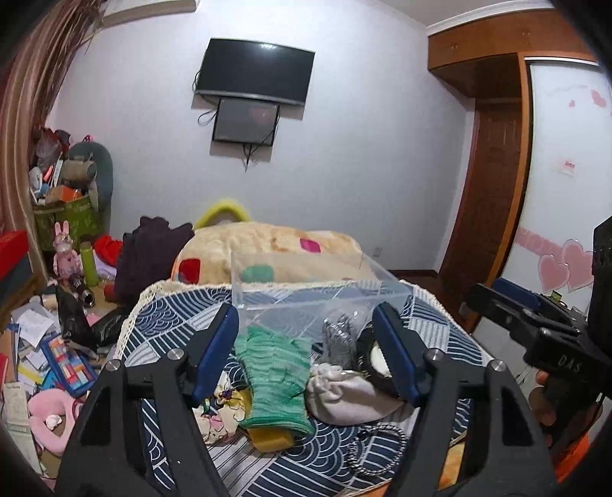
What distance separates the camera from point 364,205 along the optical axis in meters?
1.804

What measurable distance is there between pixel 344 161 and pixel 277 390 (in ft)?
5.451

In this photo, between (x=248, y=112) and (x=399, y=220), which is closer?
(x=248, y=112)

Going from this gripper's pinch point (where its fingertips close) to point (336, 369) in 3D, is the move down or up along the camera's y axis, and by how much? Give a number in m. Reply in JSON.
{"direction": "down", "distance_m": 0.081}

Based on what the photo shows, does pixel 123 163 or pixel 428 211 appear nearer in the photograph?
pixel 123 163

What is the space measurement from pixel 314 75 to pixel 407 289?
1605 millimetres

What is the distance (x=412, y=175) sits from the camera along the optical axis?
182.0 cm

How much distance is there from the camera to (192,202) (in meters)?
1.445

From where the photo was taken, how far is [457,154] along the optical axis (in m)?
1.871

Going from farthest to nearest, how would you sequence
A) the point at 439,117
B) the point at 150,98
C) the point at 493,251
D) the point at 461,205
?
1. the point at 461,205
2. the point at 439,117
3. the point at 493,251
4. the point at 150,98

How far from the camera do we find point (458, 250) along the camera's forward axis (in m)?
1.975

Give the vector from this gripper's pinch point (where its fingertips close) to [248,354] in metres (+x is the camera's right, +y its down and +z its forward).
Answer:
(-0.053, 0.063, 0.063)

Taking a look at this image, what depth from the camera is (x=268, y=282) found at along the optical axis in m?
0.415

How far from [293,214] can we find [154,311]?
1.423 m

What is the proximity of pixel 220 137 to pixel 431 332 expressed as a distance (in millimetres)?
1454

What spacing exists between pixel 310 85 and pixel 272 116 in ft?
1.234

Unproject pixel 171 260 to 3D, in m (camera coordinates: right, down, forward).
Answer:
(-0.434, 0.042, 0.669)

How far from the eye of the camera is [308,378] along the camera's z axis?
0.200 metres

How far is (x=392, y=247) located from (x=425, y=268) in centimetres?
59.0

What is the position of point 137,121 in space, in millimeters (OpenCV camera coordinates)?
(-1137, -843, 1104)

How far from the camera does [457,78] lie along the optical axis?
1.368 meters

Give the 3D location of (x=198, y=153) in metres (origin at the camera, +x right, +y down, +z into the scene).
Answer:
(-0.709, -0.613, 1.336)

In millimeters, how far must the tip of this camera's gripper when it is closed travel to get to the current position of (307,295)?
298

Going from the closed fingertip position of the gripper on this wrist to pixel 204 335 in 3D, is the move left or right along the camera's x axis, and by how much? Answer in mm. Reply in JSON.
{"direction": "left", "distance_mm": 43}

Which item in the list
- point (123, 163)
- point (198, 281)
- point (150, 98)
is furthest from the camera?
point (123, 163)

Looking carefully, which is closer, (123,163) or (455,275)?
(123,163)

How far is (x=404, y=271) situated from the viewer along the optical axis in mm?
2206
